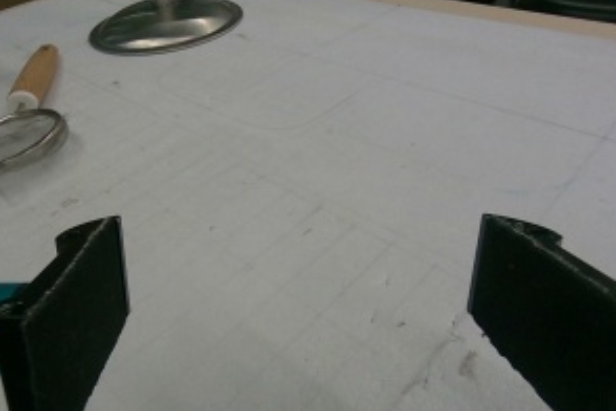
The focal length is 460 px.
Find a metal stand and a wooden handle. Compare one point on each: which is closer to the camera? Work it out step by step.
Metal stand: pixel (166, 24), depth ≈ 41.9 cm
Wooden handle: pixel (30, 87), depth ≈ 31.9 cm
Depths: 31.9 < 41.9
Answer: wooden handle
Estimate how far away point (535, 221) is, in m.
0.189
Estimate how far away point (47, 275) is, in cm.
7.6
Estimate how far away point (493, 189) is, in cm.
20.7
